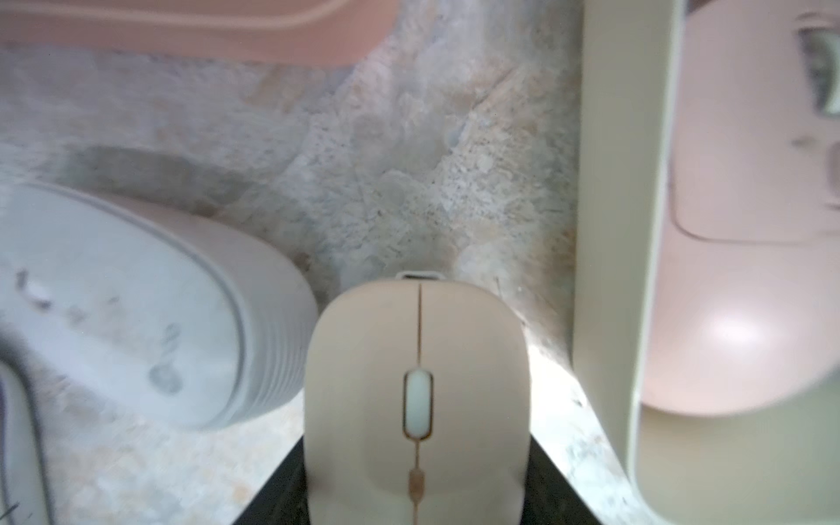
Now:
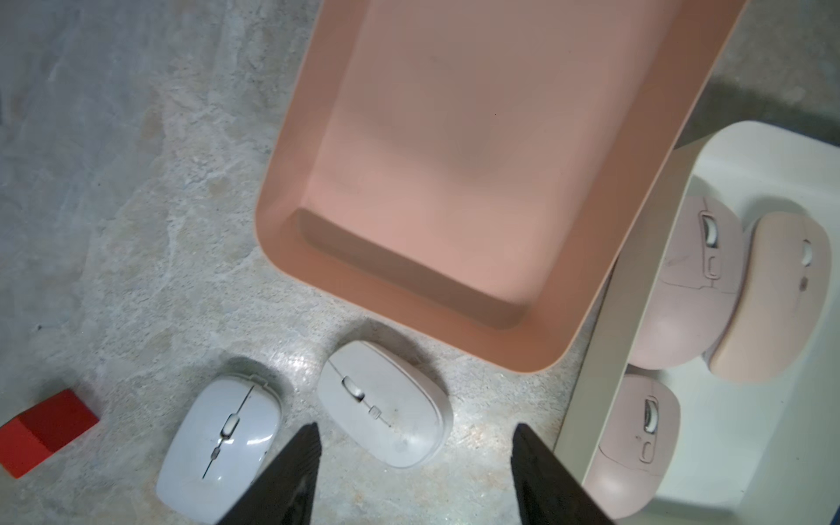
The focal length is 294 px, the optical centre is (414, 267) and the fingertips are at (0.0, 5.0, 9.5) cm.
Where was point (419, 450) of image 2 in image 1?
[210, 383]
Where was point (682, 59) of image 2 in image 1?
out of view
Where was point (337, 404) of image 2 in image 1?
[23, 321]
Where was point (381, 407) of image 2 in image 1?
[84, 305]
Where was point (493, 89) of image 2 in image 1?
out of view
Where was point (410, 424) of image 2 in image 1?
[157, 324]
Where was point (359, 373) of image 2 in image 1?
[32, 250]
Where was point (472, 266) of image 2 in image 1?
out of view
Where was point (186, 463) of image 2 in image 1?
out of view
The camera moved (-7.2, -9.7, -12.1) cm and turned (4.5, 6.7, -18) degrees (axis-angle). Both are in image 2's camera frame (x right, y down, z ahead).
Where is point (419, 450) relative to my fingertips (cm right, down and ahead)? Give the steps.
In image 1: (210, 383)
Lens distortion: small
Without the rotation = (210, 383) rotated by (-4.5, -6.7, 18) degrees = (113, 339)
Shift in x = 113 − 419 = -306 px
Pixels from centre = 113 − 414 = -301 px
Depth = (focal length × move right − pixels from centre × move ahead) / shift = (294 × (-7.2) − (-301) × (-12.1)) / (-306) = (-2116.8 − 3642.1) / (-306) = -5758.9 / (-306) = 18.8 cm
Right of the camera ≈ 0.3 cm
Down from the camera ≈ 10.9 cm
Offset = (right, down, depth) − fingertips = (0.3, 10.9, 18.8) − (0.0, 5.0, 9.5) = (0.3, 5.9, 9.3) cm
Between the fingers? no
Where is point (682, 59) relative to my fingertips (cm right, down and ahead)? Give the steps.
In image 1: out of view, so can't triangulate
Depth by eye ≈ 16.0 cm
Right of the camera ≈ 14.6 cm
Down from the camera ≈ -10.7 cm
Offset = (right, down, depth) − fingertips = (14.6, -10.7, 16.0) − (0.0, 5.0, 9.5) = (14.6, -15.7, 6.5) cm
Between the fingers? no
